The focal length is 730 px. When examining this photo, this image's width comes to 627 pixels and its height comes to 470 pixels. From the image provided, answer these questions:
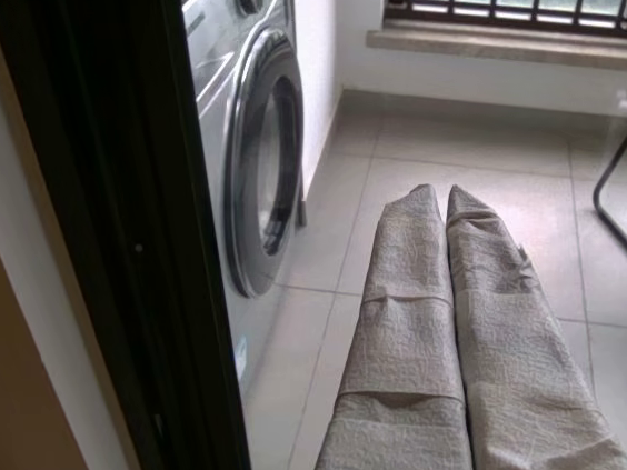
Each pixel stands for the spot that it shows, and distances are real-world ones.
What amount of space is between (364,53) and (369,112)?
17.8 cm

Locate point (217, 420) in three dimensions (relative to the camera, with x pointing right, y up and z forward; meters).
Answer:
(-0.118, -0.238, 0.926)

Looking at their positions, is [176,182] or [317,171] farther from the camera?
[317,171]

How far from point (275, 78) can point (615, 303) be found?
922mm

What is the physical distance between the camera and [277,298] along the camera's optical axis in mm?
1486

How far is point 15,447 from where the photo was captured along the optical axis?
0.764 meters

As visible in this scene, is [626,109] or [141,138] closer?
[141,138]

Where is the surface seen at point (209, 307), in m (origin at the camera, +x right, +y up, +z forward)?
(-0.108, -0.080, 0.790)

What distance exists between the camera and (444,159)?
1.967 m

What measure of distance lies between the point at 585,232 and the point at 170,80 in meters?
1.383

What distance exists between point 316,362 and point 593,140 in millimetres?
1102

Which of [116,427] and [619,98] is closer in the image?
[116,427]

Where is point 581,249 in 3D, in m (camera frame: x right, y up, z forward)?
(0.656, -0.039, 1.707)

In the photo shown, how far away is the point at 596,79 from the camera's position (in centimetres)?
193.8

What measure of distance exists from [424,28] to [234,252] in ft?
3.860

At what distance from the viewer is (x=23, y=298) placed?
2.094 ft

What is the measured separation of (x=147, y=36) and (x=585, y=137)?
5.582 feet

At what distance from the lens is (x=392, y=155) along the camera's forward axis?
1.995 meters

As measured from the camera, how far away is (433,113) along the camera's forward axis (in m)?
2.128

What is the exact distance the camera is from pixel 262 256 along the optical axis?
48.50 inches

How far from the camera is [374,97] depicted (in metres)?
2.144
